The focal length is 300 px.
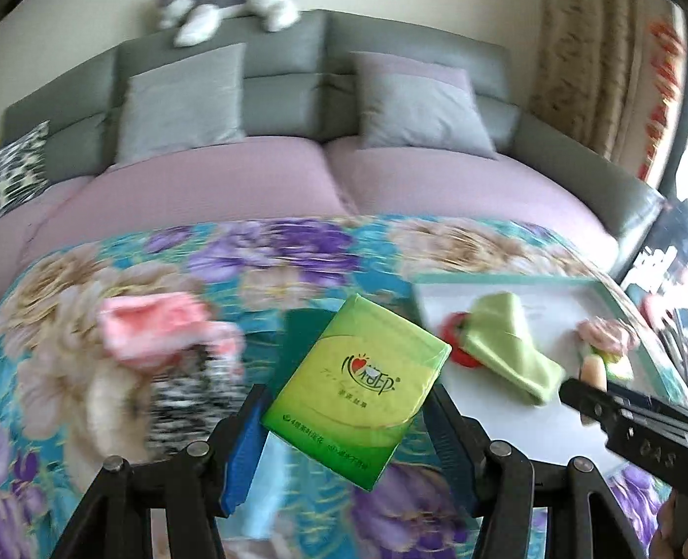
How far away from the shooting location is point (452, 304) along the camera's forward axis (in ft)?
0.963

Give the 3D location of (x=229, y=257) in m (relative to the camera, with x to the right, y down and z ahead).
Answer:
(-0.134, -0.028, 0.339)

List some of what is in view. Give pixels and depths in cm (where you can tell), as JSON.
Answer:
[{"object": "floral cloth", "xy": [100, 466]}, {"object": "black-and-white cloth", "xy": [189, 397], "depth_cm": 15.5}, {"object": "plush husky", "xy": [229, 3]}, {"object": "pink fluffy cloth", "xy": [159, 329], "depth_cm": 16.4}, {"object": "green tissue pack", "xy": [357, 387], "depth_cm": 9.8}, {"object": "patterned pillow", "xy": [6, 175]}]

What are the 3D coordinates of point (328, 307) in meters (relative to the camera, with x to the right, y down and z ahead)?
(-0.015, 0.027, 0.284)

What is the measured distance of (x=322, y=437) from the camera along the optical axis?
90mm

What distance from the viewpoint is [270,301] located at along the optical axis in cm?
28.6

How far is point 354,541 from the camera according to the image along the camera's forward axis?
13.6 centimetres

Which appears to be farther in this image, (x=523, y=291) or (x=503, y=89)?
(x=503, y=89)

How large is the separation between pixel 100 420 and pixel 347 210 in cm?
47.2

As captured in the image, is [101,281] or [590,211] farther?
[590,211]

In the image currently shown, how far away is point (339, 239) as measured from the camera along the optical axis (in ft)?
1.238

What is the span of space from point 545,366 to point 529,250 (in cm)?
24.8

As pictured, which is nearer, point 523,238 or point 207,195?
point 523,238

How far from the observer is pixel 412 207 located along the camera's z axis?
498 millimetres

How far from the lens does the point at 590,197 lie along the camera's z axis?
0.673 m

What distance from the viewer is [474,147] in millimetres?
756

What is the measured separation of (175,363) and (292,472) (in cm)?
10.6

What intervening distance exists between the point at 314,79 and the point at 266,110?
0.200m
